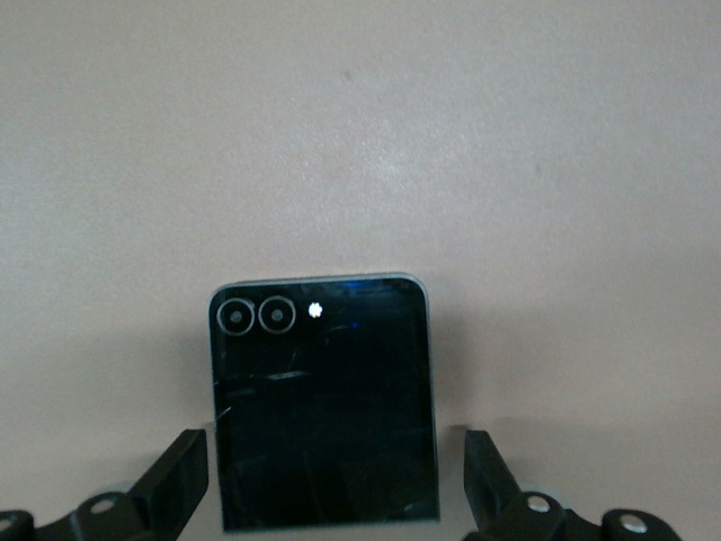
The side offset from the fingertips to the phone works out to 0.1 inches left.
